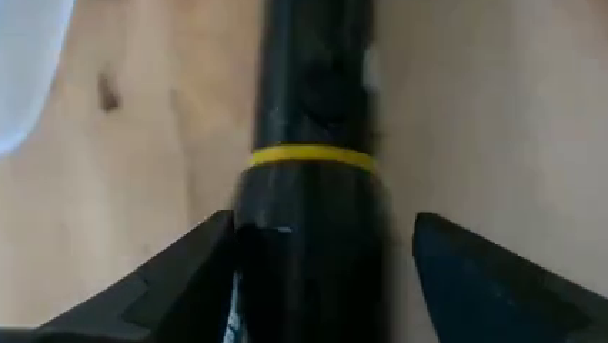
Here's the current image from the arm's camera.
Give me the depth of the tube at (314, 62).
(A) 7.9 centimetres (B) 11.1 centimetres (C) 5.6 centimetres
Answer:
B
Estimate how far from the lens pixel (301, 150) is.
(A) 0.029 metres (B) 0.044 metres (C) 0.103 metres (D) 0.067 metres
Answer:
C
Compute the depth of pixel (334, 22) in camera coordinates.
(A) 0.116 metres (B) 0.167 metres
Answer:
A
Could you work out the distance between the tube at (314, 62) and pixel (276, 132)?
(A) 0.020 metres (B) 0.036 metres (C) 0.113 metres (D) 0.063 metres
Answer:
A
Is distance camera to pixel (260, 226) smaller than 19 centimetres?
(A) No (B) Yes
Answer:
B
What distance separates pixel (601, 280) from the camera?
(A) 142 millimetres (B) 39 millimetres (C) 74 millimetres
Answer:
A
